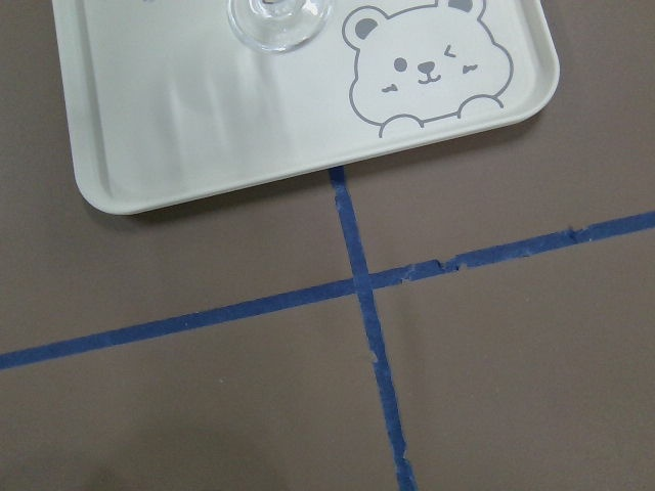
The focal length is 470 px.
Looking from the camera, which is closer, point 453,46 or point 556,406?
point 556,406

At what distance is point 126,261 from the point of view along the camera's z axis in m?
0.31

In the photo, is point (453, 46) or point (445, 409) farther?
point (453, 46)

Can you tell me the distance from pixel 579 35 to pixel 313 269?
22.4 centimetres

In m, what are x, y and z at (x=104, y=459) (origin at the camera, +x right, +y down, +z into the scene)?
(-0.140, 0.135, 0.295)

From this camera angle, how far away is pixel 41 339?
0.31 m

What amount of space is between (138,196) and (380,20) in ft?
0.64

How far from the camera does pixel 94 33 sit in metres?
0.33

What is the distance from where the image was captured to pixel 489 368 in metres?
0.28

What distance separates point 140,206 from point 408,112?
0.18 m

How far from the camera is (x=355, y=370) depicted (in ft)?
0.94

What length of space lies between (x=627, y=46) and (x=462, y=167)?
5.07 inches

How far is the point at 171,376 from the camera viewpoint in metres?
0.30

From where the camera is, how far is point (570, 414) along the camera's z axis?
0.27 metres

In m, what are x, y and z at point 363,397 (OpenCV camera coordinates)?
(0.021, 0.092, 0.285)

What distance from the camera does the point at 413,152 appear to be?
0.30m

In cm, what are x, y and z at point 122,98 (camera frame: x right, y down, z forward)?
(-14.0, -9.9, 32.1)

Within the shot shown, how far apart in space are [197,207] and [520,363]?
22.2 cm

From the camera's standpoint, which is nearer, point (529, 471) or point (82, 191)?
point (529, 471)

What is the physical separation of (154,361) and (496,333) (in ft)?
0.70

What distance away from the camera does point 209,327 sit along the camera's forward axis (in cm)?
29.9
